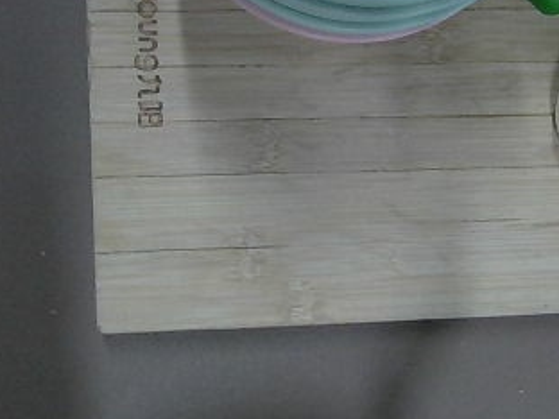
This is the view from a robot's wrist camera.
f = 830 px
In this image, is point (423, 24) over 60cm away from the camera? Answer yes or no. No
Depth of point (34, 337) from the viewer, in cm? Maybe 35.7cm.
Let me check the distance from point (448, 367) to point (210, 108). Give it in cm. ~15.5cm
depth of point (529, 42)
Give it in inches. It's about 13.5in away.
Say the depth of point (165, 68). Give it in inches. Point (165, 68) sits about 13.2in away.
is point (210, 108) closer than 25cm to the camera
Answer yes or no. No
